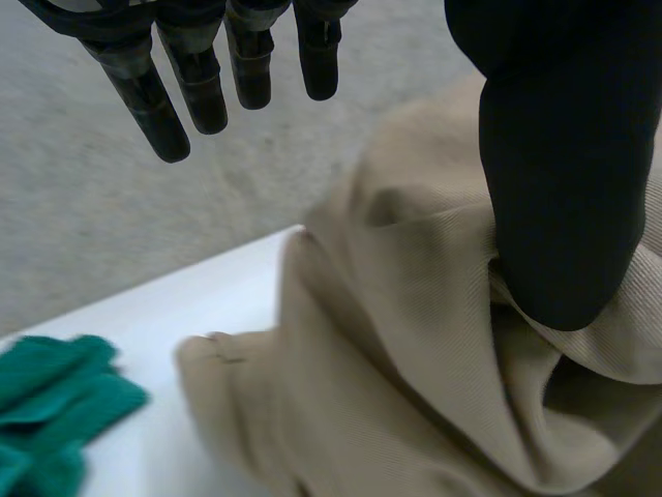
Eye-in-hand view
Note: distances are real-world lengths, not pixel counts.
- From the point at (x=265, y=210), how far is the point at (x=162, y=397)? Tell me briefly.
- I get 0.363 metres.
- If I'm looking through this camera, how far away is the point at (x=119, y=422)? Tell me briefly.
- Somewhere near 0.397 metres.
- how far away is the point at (x=348, y=92) from the camera in this shot
Tell me briefly.
- It's roughly 0.739 metres from the lens.
- Please give distance of the point at (x=348, y=92) from the point at (x=210, y=296). Tell me briefly.
- Straight line: 0.439 metres.
- How far into the scene is the point at (x=265, y=210), counting from the camera? Tell me briefly.
- 0.703 metres.
- How far from the point at (x=39, y=274) is the point at (x=391, y=96)? Tell me briefly.
- It comes to 0.660 metres.
